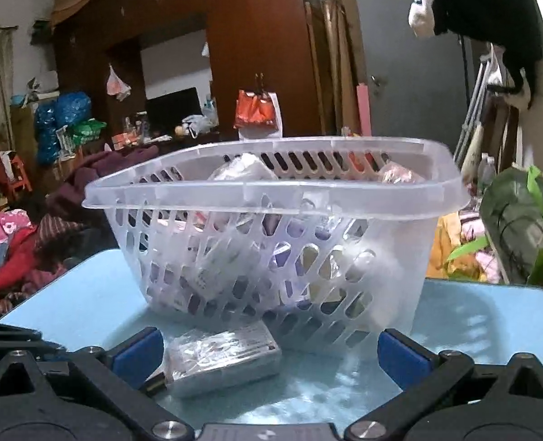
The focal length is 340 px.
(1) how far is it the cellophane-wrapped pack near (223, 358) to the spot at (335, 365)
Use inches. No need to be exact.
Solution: 3 inches or so.
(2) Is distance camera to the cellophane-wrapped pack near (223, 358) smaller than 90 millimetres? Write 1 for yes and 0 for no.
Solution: 0
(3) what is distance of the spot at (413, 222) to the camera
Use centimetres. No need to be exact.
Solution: I'd say 17 centimetres.
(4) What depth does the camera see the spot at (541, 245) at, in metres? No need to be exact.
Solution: About 0.54 metres from the camera.
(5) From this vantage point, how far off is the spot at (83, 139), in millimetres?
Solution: 2707 millimetres, roughly.
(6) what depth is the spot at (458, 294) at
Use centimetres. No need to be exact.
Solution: The spot at (458, 294) sits about 27 centimetres away.
